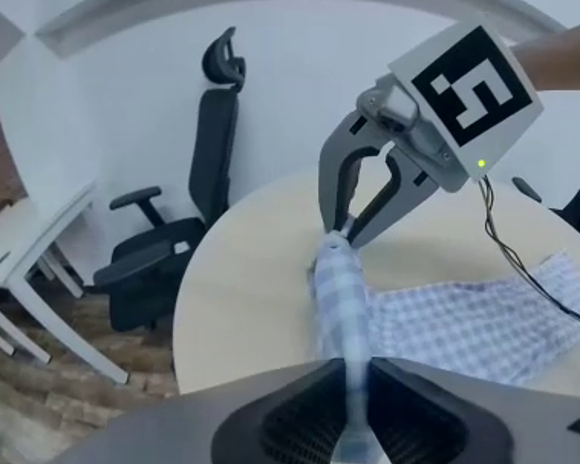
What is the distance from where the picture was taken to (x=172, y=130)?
3.324 feet

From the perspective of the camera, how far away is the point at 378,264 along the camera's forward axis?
0.37 m

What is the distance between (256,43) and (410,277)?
1.00 meters

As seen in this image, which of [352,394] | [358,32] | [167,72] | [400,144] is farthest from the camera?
[167,72]

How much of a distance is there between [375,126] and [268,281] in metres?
0.28

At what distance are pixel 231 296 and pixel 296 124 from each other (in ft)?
2.76

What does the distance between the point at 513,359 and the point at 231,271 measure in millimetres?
453

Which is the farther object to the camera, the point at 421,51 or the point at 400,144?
the point at 400,144

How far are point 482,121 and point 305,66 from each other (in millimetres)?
951

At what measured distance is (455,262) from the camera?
0.34 m

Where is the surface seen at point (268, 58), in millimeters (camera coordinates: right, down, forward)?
(-118, -679, 831)

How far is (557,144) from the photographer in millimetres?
789

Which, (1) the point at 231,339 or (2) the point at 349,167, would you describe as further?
(1) the point at 231,339

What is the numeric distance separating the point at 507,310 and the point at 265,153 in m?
1.05

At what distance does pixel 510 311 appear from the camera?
0.793 ft

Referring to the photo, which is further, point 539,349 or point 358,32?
point 358,32

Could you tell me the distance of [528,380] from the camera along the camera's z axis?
0.527ft

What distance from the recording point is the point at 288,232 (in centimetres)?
47.1

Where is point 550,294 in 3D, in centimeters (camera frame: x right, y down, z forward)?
(45.4, 11.2, 23.8)

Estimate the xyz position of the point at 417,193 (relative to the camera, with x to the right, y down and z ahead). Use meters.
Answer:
(0.100, -0.032, 0.166)

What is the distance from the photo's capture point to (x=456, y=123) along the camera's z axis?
0.11 metres

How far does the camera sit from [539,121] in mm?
753

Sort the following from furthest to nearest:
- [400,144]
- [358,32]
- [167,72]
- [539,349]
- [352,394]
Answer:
[167,72] > [358,32] > [539,349] > [400,144] > [352,394]
